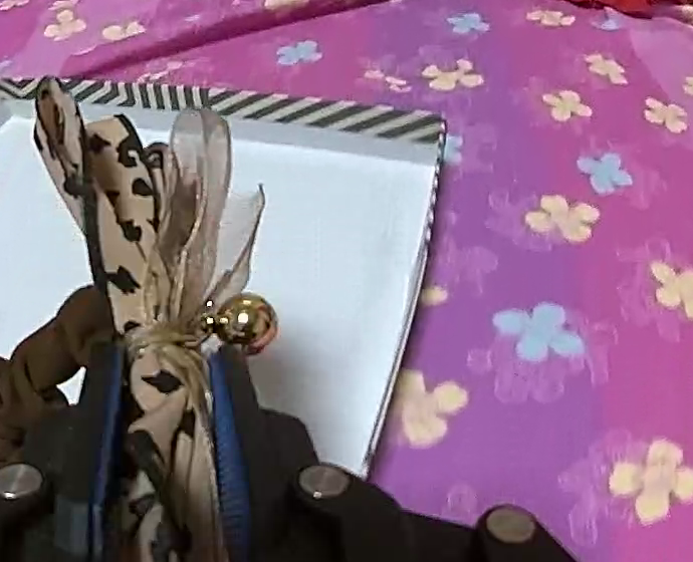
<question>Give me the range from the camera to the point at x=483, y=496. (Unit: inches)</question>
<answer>9.1 in.</answer>
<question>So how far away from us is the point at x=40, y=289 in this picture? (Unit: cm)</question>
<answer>29.5 cm or so.</answer>
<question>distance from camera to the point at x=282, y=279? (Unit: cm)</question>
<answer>Somewhere near 30.2 cm.</answer>
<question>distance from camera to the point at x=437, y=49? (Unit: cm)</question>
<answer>Depth: 46.1 cm.</answer>
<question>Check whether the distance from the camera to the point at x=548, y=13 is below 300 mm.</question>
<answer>No.</answer>
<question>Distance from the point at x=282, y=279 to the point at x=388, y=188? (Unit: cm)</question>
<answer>It's about 8.7 cm.</answer>
